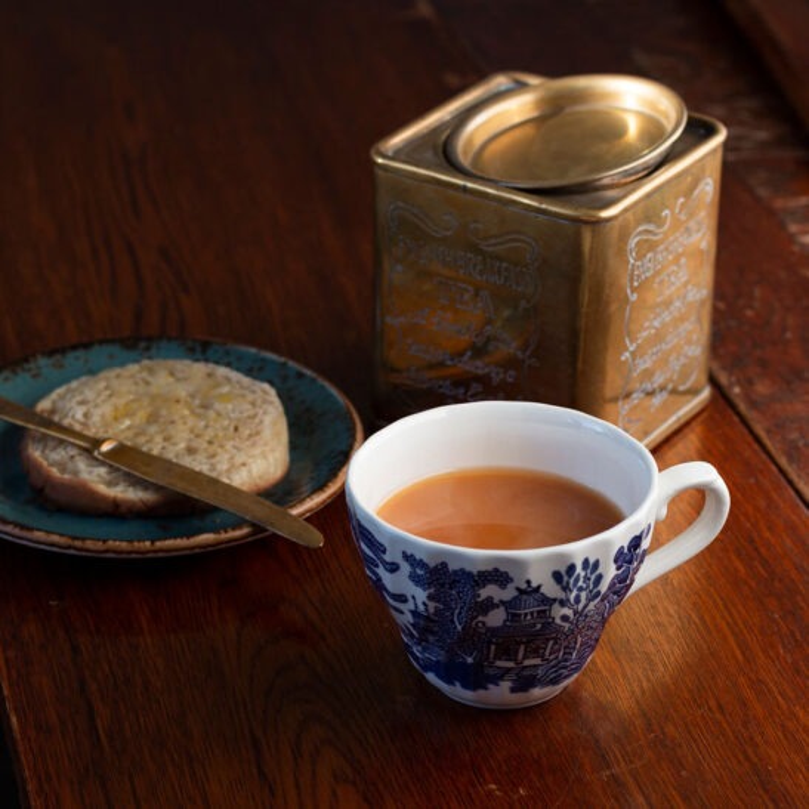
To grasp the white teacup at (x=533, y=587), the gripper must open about 84 millimetres.
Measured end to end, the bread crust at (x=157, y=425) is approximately 88 millimetres.
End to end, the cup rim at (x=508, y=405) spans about 90 millimetres.
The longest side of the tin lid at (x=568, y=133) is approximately 81 millimetres.
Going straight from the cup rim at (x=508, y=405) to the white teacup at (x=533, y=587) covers 78 millimetres.
